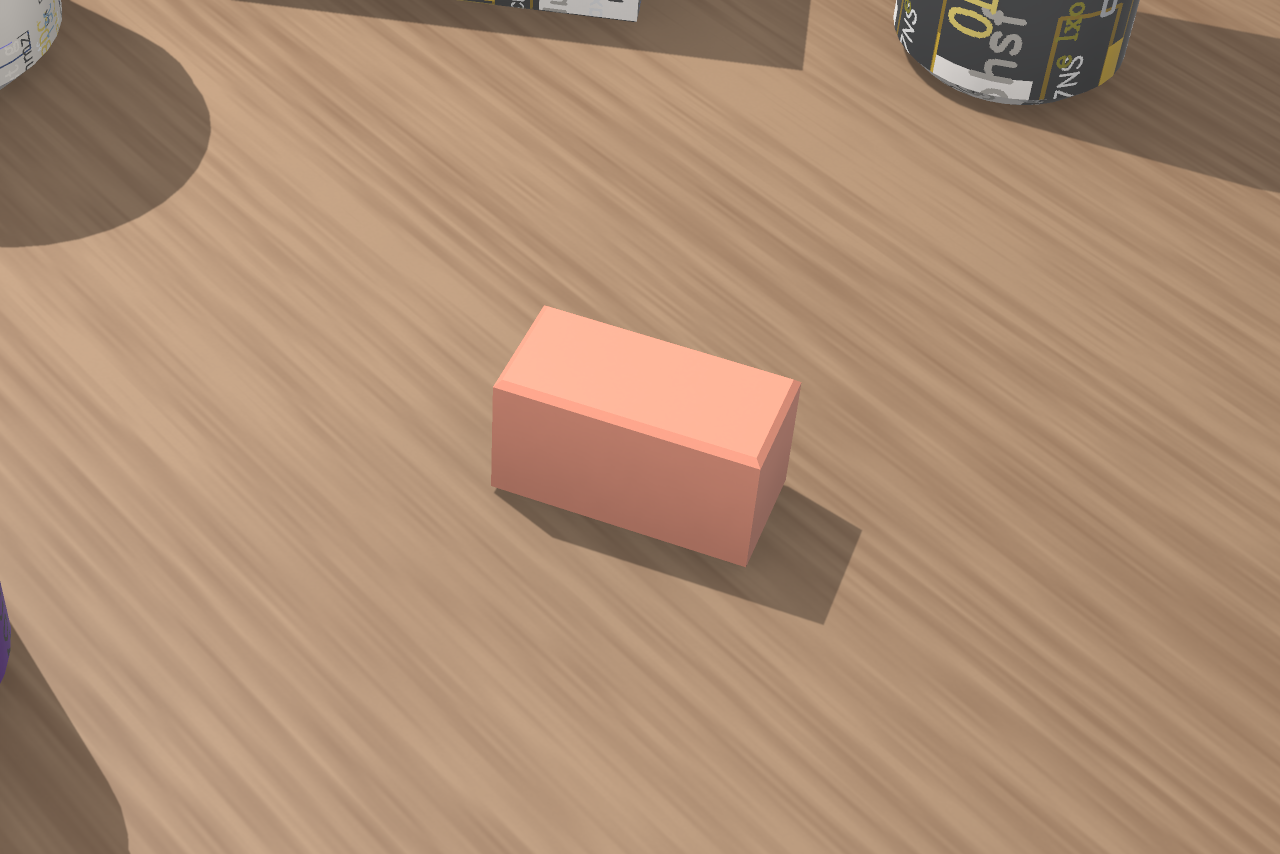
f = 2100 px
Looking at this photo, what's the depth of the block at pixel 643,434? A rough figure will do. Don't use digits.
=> Forty-one centimetres
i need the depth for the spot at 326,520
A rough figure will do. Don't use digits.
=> Forty-three centimetres
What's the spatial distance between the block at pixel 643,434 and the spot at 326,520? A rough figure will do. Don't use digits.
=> Seven centimetres
